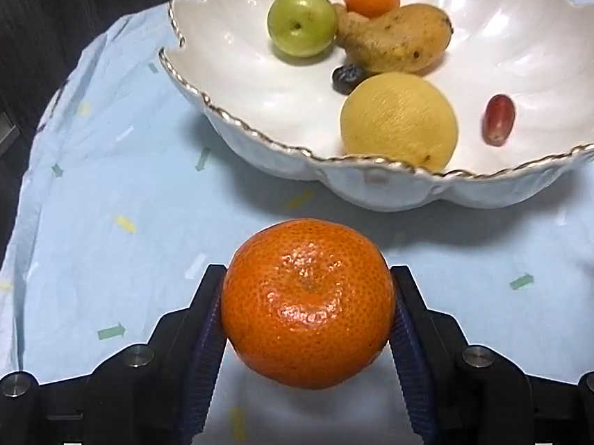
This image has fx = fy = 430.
<question>Scanning this photo from top to bottom, which of the tangerine at <310, 296> or the lemon at <394, 117> do you reach last?
A) the lemon
B) the tangerine</question>
<answer>B</answer>
<question>Panning which way, right or left, would be sensible if you want the scalloped bowl at <522, 42> centred in the shot?
A) left
B) right</question>
<answer>B</answer>
<question>Which side should I shove the lemon at <394, 117> from, left or right, so it slides out of the frame across the closer side edge?
A) left
B) right</question>
<answer>A</answer>
